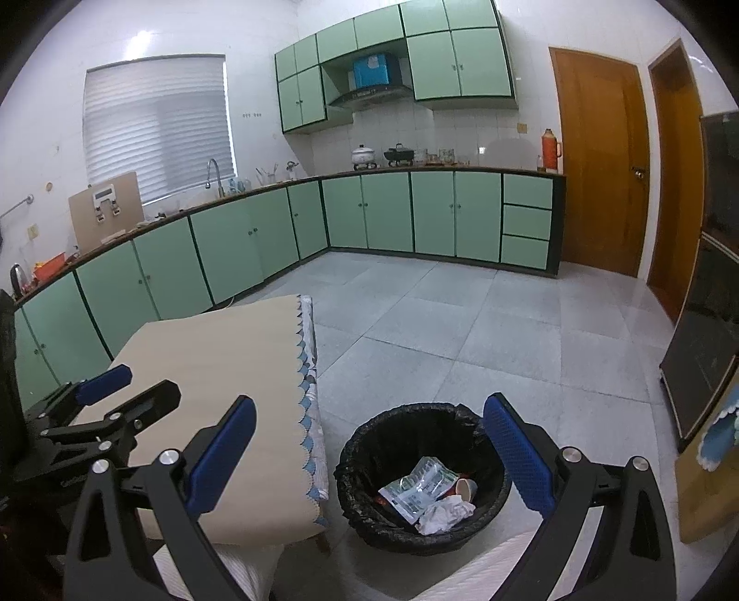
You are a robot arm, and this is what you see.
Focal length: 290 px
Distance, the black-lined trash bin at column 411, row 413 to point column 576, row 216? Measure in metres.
2.40 m.

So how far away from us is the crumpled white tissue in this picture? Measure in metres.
0.49 m.

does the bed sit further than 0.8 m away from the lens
Not found.

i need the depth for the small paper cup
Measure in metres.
0.50 m.

